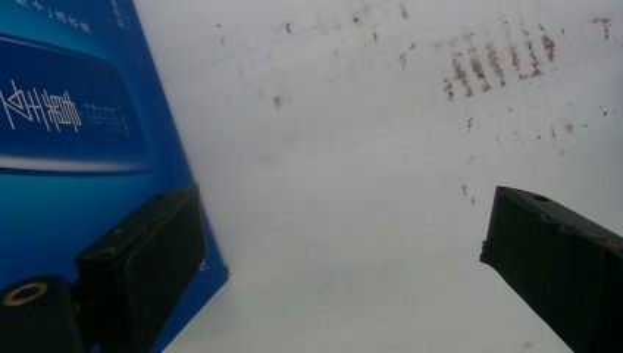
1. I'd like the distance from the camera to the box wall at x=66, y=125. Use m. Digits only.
0.143
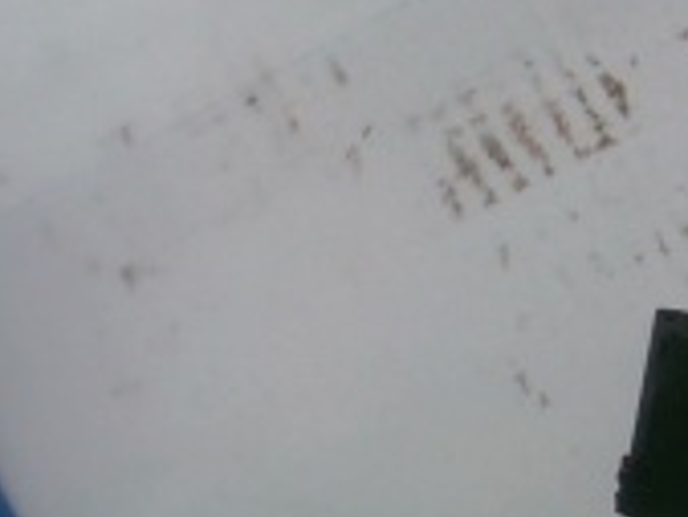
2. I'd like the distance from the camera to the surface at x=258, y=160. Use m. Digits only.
0.318
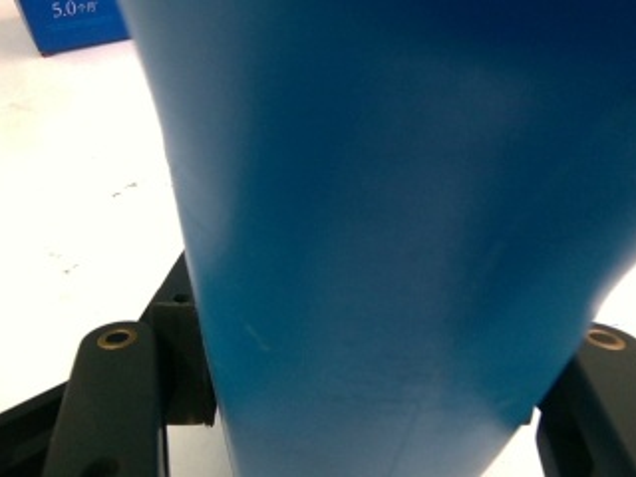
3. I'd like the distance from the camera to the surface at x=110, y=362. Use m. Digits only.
0.066
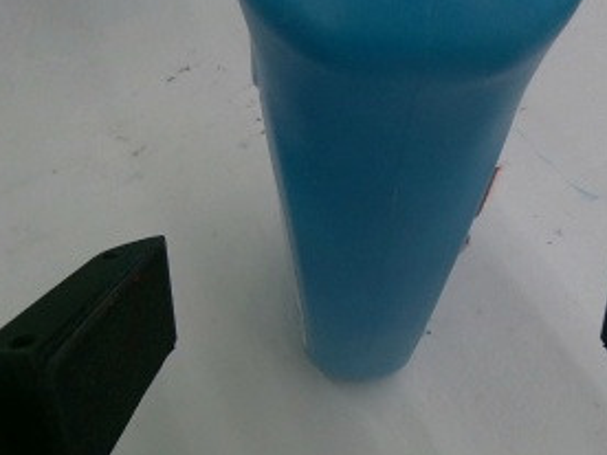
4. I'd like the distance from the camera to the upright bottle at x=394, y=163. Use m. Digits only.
0.070
